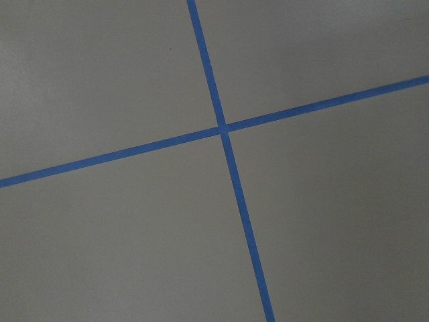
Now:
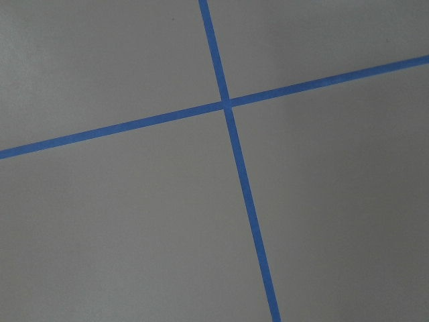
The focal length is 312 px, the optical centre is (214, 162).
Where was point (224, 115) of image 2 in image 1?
[220, 140]
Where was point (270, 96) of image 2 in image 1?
[265, 120]
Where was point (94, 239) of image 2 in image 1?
[97, 262]
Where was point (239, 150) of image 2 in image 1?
[236, 174]
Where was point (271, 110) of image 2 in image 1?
[267, 134]
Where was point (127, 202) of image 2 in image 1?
[128, 227]
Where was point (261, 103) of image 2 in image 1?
[257, 128]
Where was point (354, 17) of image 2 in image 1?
[346, 42]
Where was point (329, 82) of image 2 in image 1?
[322, 106]
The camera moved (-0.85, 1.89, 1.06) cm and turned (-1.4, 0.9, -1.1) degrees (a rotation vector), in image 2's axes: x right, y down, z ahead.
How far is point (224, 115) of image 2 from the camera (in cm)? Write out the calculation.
Same point in image 1: (220, 140)
Lens distortion: small
Corrected for the turn = (220, 140) rotated by (1.4, -0.9, 1.1) degrees = (216, 132)
Disparity in y = 132 - 115 = 17 px
Pixels from centre = 132 - 162 = -30 px
Depth = (focal length * move down - pixels from centre * move ahead) / disparity = (312 * 1.89 - (-30) * 1.06) / 17 = (589.68 - (-31.8)) / 17 = 621.48 / 17 = 36.6 cm
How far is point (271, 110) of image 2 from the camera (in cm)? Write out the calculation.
Same point in image 1: (267, 134)
Lens distortion: small
Corrected for the turn = (267, 134) rotated by (1.4, -0.9, 1.1) degrees = (263, 127)
Disparity in y = 127 - 110 = 17 px
Pixels from centre = 127 - 162 = -35 px
Depth = (focal length * move down - pixels from centre * move ahead) / disparity = (312 * 1.89 - (-35) * 1.06) / 17 = (589.68 - (-37.1)) / 17 = 626.78 / 17 = 36.9 cm
